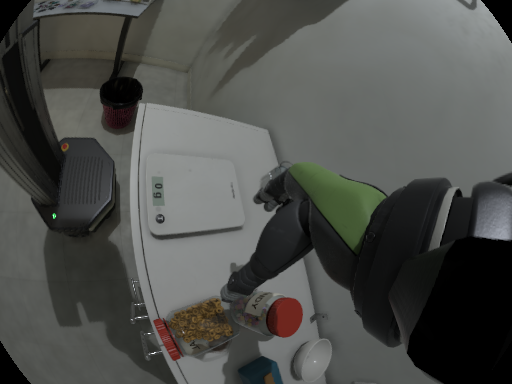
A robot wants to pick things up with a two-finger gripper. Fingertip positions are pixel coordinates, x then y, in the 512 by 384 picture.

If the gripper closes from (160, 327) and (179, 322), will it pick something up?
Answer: No

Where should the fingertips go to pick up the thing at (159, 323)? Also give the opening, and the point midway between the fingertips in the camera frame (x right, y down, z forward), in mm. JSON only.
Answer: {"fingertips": [[156, 342], [179, 334]], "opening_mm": 43, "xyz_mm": [-139, 231, 189]}

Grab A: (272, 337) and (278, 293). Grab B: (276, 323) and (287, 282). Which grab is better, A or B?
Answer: A

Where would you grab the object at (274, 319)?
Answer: [[270, 337], [282, 294]]

